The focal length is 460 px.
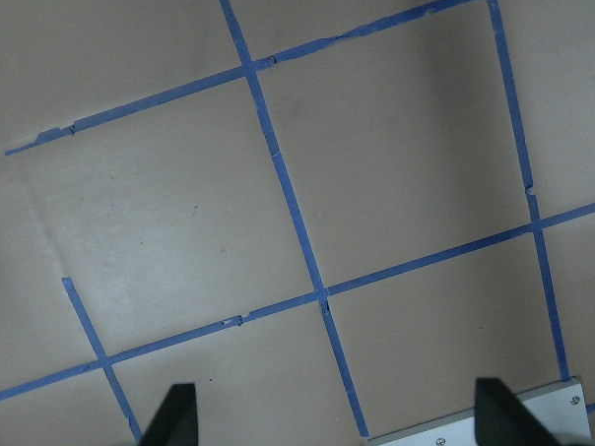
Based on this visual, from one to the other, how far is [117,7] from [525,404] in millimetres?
596

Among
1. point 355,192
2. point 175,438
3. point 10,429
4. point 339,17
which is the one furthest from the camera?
point 10,429

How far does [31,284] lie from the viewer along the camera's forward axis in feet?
1.549

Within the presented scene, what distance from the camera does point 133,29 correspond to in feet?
1.383

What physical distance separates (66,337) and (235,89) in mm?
317

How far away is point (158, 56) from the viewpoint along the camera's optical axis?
0.428 meters

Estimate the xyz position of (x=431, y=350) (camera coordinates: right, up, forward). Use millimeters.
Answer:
(150, -142, 510)

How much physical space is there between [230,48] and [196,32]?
0.033m

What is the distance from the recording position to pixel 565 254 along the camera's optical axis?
0.492 meters

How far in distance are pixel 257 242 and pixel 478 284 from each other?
243mm

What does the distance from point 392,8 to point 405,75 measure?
0.202 feet

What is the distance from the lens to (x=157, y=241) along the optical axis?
46.8cm

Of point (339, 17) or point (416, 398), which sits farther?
point (416, 398)

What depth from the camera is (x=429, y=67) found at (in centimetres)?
44.2

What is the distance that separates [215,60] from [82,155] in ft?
0.520

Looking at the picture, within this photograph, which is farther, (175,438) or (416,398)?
(416,398)

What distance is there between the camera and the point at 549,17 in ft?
1.431

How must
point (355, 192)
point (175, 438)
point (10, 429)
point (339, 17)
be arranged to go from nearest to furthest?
point (175, 438) → point (339, 17) → point (355, 192) → point (10, 429)

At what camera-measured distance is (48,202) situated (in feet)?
1.491

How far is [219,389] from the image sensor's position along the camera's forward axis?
508mm

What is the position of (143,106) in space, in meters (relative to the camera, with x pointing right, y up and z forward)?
(-0.147, 0.111, 0.438)

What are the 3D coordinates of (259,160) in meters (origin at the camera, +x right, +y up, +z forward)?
(-0.038, 0.062, 0.454)

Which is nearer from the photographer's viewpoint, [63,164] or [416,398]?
[63,164]
